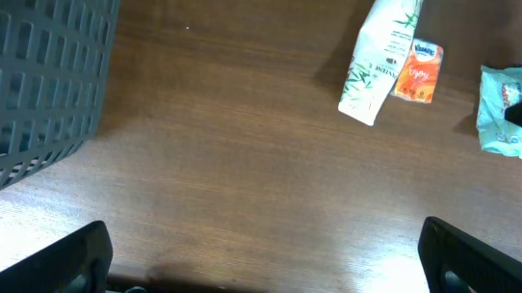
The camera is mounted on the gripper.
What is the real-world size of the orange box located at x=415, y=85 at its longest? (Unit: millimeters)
79 mm
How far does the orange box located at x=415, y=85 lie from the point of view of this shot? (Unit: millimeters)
400 mm
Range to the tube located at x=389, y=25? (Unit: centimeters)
39 cm
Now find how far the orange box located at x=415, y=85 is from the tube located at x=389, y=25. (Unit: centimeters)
8 cm
